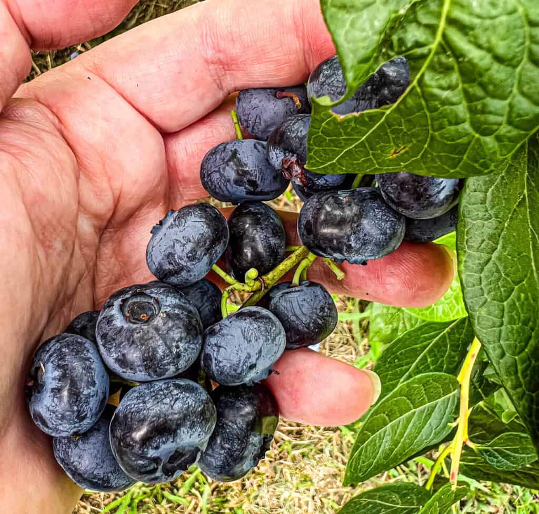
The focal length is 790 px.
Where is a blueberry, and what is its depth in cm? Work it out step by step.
Pixel: (161, 429)
Opposite edges: (122, 468), (203, 388)
Size in the image = √((203 − 122)² + (468 − 388)²) = 114 px
Real size ≈ 2.5 cm
Distance = focal length × real size ÷ size in the image = 790 × 2.5 ÷ 114 = 17.3 cm
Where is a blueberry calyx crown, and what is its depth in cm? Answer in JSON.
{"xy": [140, 309], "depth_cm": 18.0}
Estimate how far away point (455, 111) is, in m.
0.132
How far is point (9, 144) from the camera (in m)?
0.211
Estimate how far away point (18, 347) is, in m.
0.193
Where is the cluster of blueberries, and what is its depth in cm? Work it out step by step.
Pixel: (187, 309)
Opposite edges: (73, 477), (407, 66)
Size in the image = √((407 − 73)² + (477 − 66)²) = 530 px
Real size ≈ 12.4 cm
Distance = focal length × real size ÷ size in the image = 790 × 12.4 ÷ 530 = 18.5 cm
